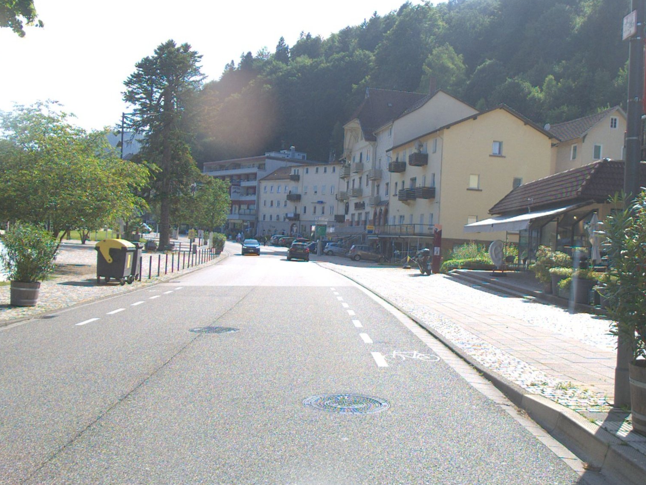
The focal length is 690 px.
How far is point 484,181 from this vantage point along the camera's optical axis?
65.0 meters

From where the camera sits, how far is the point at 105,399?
6693 mm

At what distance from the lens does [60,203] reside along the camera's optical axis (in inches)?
956

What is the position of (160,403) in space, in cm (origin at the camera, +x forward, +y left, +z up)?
(665, 156, -147)

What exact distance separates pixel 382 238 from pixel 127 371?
232ft

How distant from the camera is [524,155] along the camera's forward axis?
65.9m

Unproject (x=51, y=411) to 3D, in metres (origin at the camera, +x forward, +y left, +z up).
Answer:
(6.30, 2.46, -1.46)

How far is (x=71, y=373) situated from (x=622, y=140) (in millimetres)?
72665

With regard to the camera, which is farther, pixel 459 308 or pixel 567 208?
pixel 567 208

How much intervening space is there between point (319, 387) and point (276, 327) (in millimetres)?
5269

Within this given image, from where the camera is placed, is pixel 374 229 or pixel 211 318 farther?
pixel 374 229

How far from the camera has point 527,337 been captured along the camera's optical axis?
1153cm

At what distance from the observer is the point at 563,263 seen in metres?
20.7

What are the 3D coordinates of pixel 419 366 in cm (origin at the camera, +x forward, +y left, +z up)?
(881, -124, -151)

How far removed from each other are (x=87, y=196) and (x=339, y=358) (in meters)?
17.7

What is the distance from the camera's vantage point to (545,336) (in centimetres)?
1190

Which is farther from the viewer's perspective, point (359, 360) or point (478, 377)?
point (359, 360)

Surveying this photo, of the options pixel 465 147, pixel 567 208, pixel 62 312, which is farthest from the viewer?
pixel 465 147

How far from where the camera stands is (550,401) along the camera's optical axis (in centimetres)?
638

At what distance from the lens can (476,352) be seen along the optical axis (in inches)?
392

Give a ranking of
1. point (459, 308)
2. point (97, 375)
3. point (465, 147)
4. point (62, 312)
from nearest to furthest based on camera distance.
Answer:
1. point (97, 375)
2. point (62, 312)
3. point (459, 308)
4. point (465, 147)

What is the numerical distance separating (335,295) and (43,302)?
8037mm

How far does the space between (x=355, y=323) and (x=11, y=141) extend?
2054cm
